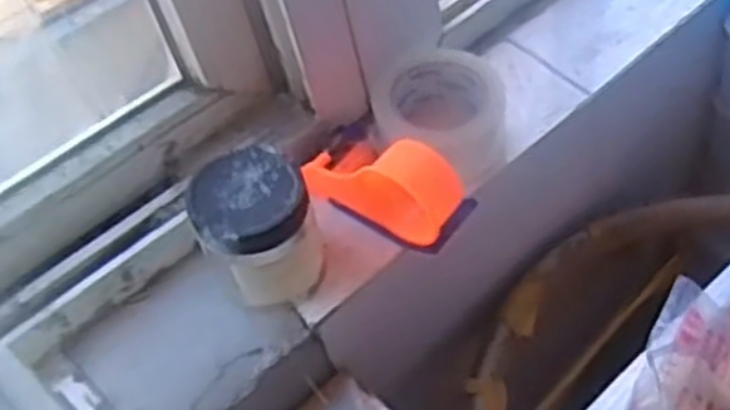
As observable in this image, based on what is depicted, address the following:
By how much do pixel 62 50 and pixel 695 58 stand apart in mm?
614

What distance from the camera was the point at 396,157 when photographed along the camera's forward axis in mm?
723

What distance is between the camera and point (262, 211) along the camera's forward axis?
685 millimetres

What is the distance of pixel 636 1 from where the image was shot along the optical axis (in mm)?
918

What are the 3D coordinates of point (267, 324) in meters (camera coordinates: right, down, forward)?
(-0.072, 0.092, 0.749)

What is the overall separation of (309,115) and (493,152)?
16.1 centimetres

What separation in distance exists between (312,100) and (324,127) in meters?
0.03

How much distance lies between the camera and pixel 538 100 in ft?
2.79

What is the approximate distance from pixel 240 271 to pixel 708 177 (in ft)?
2.25

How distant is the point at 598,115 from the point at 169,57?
47.0 centimetres

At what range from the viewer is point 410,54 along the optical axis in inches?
32.87

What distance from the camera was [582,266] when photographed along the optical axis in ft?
3.20

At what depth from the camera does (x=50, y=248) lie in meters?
0.77

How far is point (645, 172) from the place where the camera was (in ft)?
3.48

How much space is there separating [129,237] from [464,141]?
0.29 metres

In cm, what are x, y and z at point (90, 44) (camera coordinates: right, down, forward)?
(-19.8, -11.9, 74.7)

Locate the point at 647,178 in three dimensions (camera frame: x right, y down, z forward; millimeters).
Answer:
(330, -31, 1067)

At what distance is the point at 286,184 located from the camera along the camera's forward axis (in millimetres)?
700
